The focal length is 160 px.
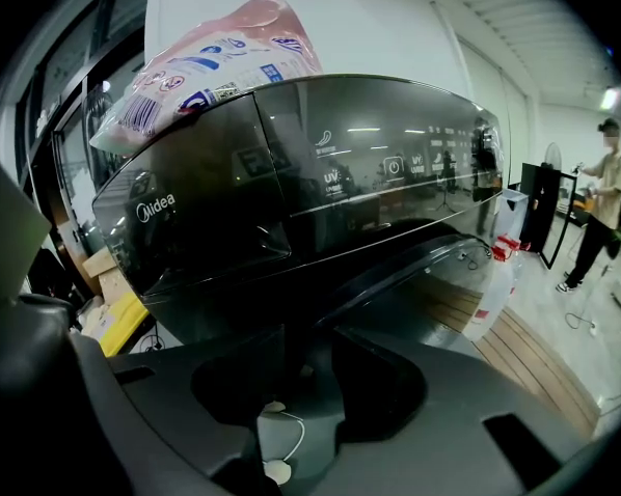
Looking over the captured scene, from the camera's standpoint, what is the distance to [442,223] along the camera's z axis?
13.7 cm

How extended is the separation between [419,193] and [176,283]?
0.237 meters

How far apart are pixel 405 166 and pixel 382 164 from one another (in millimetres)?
22

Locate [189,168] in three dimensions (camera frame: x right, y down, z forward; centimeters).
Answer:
(-8.3, -5.4, 8.5)

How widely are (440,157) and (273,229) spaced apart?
16.3 centimetres

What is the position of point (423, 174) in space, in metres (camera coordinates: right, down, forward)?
(0.098, -0.064, 0.111)

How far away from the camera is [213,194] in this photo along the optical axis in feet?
0.312

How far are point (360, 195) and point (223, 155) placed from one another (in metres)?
0.099

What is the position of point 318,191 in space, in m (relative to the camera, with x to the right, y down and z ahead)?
(0.005, -0.039, 0.105)

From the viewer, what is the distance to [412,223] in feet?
0.423

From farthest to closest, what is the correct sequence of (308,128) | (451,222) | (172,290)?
(451,222) > (172,290) > (308,128)

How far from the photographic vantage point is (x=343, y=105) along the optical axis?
0.083 meters

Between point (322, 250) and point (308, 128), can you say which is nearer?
point (308, 128)

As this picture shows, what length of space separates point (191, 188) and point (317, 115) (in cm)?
9.8

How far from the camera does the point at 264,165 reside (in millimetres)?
93

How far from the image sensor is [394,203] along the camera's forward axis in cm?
11.7

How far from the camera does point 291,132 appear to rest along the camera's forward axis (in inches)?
3.42

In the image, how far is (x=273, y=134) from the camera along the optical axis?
8.6cm

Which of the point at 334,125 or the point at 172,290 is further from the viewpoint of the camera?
the point at 172,290

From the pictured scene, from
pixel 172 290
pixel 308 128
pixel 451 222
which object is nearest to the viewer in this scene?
pixel 308 128

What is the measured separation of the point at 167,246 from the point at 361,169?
16.4cm

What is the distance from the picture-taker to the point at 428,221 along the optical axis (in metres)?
0.131
